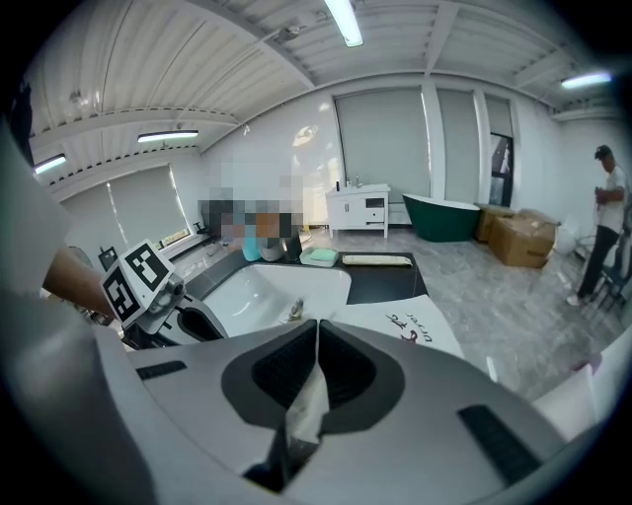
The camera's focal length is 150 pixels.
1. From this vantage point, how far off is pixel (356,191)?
approx. 2.15 metres
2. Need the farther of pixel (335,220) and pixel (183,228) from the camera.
pixel (183,228)
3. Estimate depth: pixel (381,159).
approx. 2.27 metres
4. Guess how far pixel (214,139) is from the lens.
approx. 2.90 metres
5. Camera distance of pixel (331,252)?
approx. 0.48 metres
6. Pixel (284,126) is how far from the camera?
approx. 2.44 metres
